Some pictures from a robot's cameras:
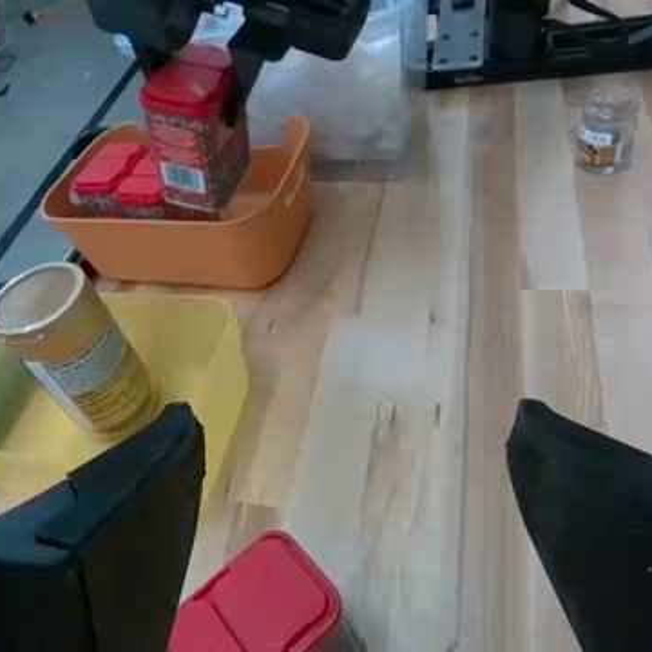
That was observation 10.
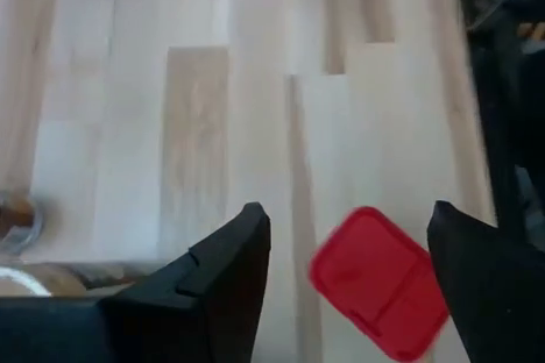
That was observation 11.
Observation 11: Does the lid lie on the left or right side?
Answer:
Right
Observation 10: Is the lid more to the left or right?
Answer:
Left
